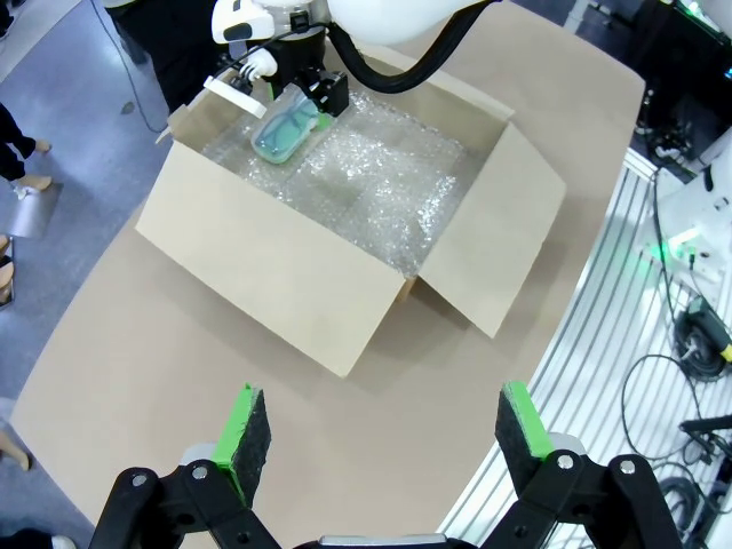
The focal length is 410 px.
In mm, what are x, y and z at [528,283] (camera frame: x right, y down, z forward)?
(219, 3, 528)

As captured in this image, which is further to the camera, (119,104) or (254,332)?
(119,104)

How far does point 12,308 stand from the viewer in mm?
1373

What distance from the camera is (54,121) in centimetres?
168.1

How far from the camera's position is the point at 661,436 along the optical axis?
588 mm

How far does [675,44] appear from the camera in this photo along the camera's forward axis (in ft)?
3.713

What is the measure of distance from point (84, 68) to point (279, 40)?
7.699 ft

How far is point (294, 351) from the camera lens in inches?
19.67

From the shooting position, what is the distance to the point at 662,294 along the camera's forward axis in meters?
0.673

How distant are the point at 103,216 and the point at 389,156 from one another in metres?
1.480

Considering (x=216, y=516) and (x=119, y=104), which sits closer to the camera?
(x=216, y=516)

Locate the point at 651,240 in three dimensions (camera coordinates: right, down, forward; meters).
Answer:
(0.579, -0.081, 0.699)

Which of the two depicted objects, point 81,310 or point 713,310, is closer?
point 81,310

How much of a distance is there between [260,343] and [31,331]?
61.17 inches

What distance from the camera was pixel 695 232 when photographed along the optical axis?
612 mm

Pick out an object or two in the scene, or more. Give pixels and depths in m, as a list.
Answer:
- mint case [287, 125]: 0.558 m
- box [276, 276]: 0.449 m

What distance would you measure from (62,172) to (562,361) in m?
2.136

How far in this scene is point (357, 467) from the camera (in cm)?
46.0
